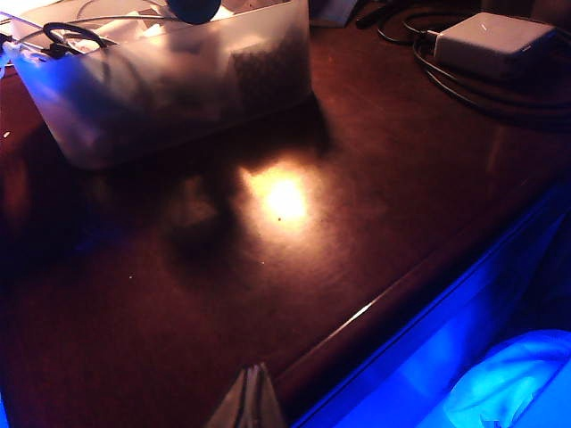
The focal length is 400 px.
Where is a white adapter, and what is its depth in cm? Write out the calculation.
Position in the image: (492, 40)
Edge pixels: (436, 37), (545, 57)
Apparent size = sqrt((545 - 436)^2 + (57 - 37)^2) = 111 px
Physical size ≈ 10.0 cm
Distance from the camera = focal length * physical size / apparent size = 400 * 10.0 / 111 = 36.0 cm
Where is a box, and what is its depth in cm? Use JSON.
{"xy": [179, 99], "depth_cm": 30.5}
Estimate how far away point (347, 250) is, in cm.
23.3
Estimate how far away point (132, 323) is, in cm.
20.8
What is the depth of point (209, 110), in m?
0.32
